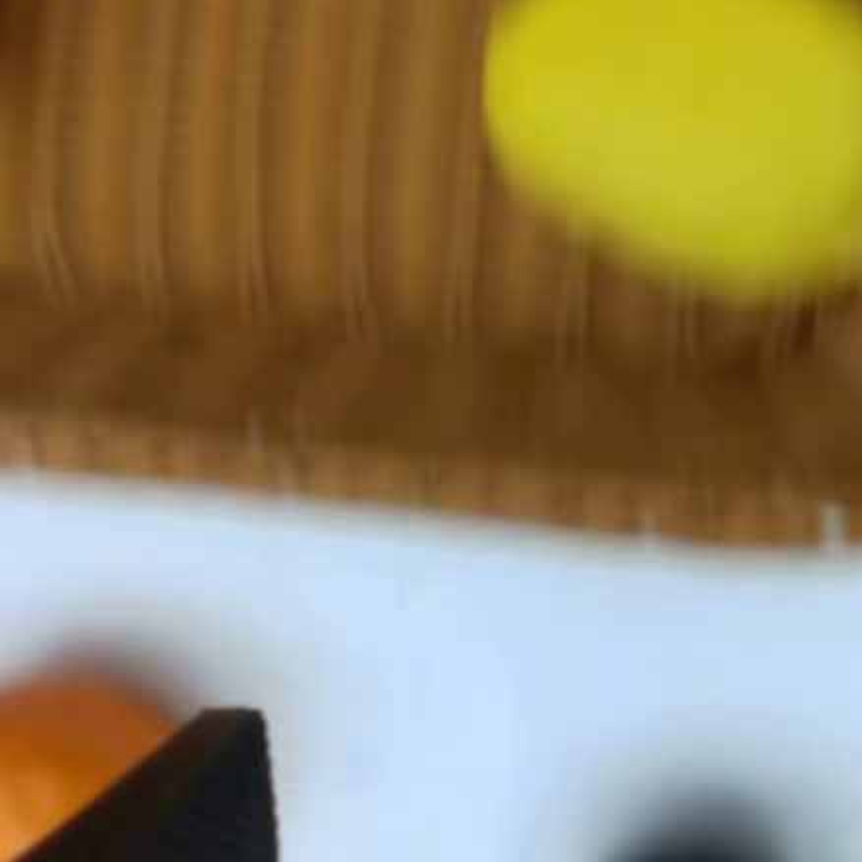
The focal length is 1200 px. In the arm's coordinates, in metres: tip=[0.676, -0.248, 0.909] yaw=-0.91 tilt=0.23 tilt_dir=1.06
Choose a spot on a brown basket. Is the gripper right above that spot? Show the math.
Brown basket: pixel (258, 266)
Going straight down, the gripper lands at: (648, 494)
Gap right in the picture ≈ -0.097 m
Gap up in the picture ≈ 0.041 m
Picture right, in the arm's axes = (cos(yaw), sin(yaw)) = (cos(-0.91), sin(-0.91)) = (0.614, -0.790)
Picture up, in the arm's axes = (-sin(yaw), cos(yaw)) = (0.790, 0.614)
Move = gap right * picture right + gap up * picture up = -0.097 * (0.614, -0.790) + 0.041 * (0.790, 0.614) = (-0.027, 0.102) m
Target = tip + move = (0.676, -0.248) + (-0.027, 0.102) = (0.649, -0.146) m
Length of the move = sqrt((-0.027)^2 + 0.102^2) = 0.106 m
Lined up (within 0.02 m)? 0.106 >= 0.02, so no
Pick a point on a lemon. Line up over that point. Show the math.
Lemon: pixel (740, 132)
Going straight down, the gripper lands at: (648, 494)
Gap right in the picture ≈ 0.016 m
Gap up in the picture ≈ 0.070 m
Picture right, in the arm's axes = (cos(yaw), sin(yaw)) = (cos(-0.91), sin(-0.91)) = (0.614, -0.790)
Picture up, in the arm's axes = (-sin(yaw), cos(yaw)) = (0.790, 0.614)
Move = gap right * picture right + gap up * picture up = 0.016 * (0.614, -0.790) + 0.070 * (0.790, 0.614) = (0.065, 0.030) m
Target = tip + move = (0.676, -0.248) + (0.065, 0.030) = (0.741, -0.218) m
Length of the move = sqrt(0.065^2 + 0.030^2) = 0.072 m
Already lined up (within 0.02 m)? 0.072 >= 0.02, so no
